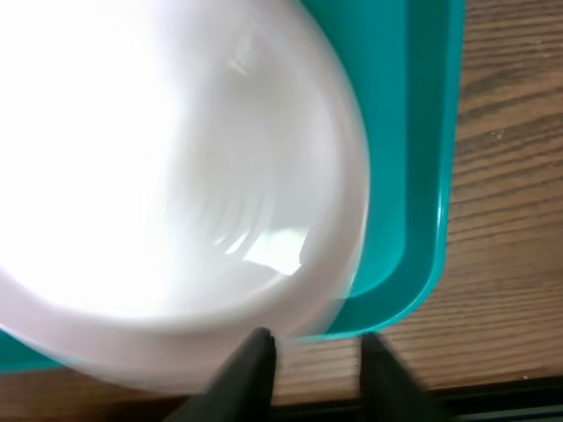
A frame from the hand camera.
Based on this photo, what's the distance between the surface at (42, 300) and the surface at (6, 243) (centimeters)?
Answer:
2.7 cm
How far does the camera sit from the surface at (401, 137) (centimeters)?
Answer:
15.8 cm
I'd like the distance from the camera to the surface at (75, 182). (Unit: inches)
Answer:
6.4 in
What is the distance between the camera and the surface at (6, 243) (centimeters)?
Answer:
16.3 cm
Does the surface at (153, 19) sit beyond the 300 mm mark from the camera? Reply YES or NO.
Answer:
NO
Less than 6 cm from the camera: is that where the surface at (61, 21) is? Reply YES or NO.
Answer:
NO
